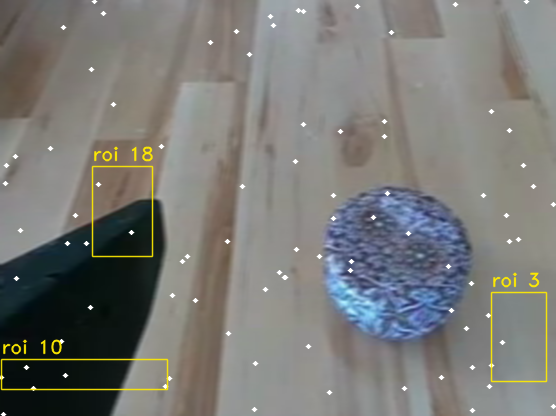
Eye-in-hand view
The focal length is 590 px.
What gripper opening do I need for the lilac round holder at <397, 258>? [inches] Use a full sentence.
The true width of the lilac round holder at <397, 258> is 2.4 in.
